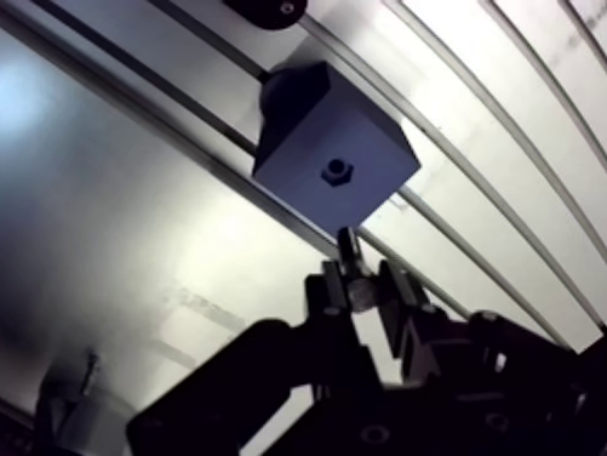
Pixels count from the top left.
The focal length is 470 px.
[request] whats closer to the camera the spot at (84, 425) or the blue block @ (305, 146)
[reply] The blue block @ (305, 146), by the look of it.
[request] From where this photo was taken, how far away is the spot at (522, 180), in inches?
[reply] 14.0 in from the camera.
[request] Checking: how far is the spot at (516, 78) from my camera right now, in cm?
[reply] Close to 30.9 cm.
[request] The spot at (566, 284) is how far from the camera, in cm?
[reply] Roughly 42.6 cm.
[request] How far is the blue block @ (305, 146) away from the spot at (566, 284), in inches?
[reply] My estimate is 13.1 in.
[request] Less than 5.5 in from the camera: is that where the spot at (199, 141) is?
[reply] no
